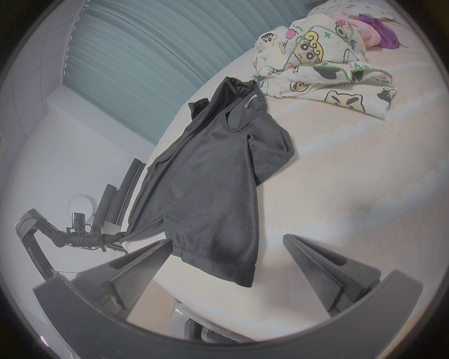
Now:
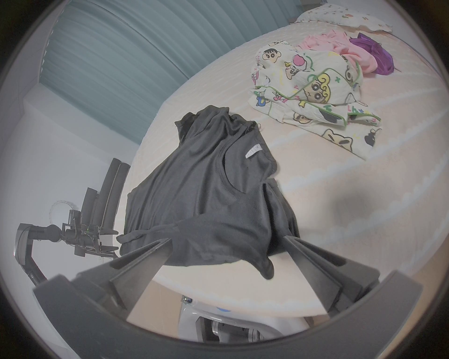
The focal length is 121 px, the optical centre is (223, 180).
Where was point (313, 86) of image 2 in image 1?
[302, 46]
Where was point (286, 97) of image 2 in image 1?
[281, 69]
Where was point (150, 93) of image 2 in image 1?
[169, 97]
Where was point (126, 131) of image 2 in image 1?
[147, 134]
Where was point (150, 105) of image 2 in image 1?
[169, 109]
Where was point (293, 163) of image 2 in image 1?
[291, 133]
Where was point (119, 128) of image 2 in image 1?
[141, 131]
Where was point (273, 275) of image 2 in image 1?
[253, 281]
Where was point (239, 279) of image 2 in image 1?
[212, 278]
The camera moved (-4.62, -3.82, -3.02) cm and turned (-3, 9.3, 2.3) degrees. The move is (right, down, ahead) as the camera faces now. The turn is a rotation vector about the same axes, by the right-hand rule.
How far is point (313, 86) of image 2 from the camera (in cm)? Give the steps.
Same point in image 1: (302, 46)
Lens distortion: too large to triangulate
Depth by eye ≈ 11.0 cm
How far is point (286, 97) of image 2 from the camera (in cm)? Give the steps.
Same point in image 1: (281, 69)
Lens distortion: too large to triangulate
Depth by eye ≈ 16.4 cm
